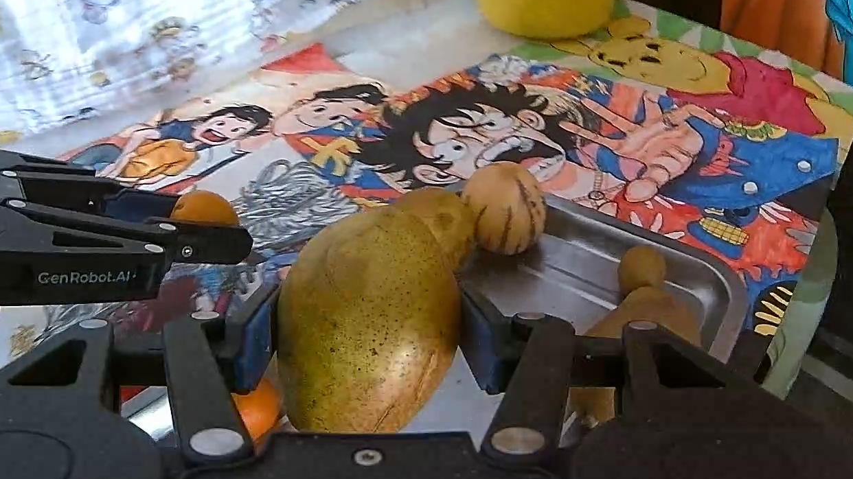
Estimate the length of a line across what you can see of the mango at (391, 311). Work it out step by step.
Actual size ≈ 4.4 cm
Edges: (277, 311), (460, 311)
Size in the image = 460 - 277 = 183 px
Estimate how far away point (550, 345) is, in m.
0.081
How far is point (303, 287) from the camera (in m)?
0.118
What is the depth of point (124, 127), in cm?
49.0
